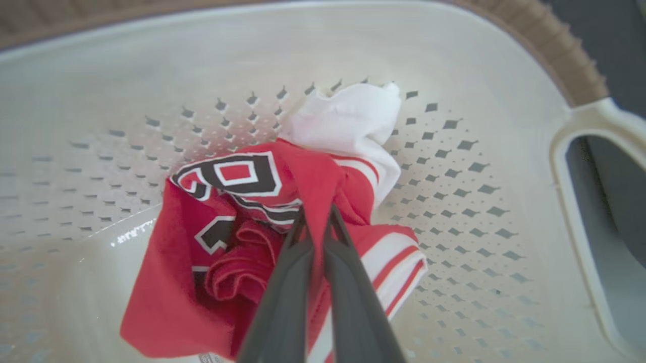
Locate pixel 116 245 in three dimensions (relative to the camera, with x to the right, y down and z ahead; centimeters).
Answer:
(-13.1, 4.4, 15.4)

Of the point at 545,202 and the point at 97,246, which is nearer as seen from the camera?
the point at 545,202

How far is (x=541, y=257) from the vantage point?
0.102m

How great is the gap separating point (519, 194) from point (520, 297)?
54 mm

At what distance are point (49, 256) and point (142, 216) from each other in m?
0.053

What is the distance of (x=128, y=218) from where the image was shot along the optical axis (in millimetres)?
154

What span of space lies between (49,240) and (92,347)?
0.078 m

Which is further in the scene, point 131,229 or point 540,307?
point 131,229

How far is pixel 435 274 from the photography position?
0.515 feet

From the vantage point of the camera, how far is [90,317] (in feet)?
0.490

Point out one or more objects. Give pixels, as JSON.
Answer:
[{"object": "clothing", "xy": [241, 252]}]

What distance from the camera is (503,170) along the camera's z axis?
4.03 inches

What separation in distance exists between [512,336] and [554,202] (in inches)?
3.05

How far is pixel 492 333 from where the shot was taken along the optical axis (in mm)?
130

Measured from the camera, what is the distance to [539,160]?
0.301 ft

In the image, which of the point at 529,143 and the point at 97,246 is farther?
the point at 97,246

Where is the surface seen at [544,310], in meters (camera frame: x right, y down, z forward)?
(0.101, 0.061, 0.106)

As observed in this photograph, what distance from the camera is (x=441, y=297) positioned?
0.516 ft
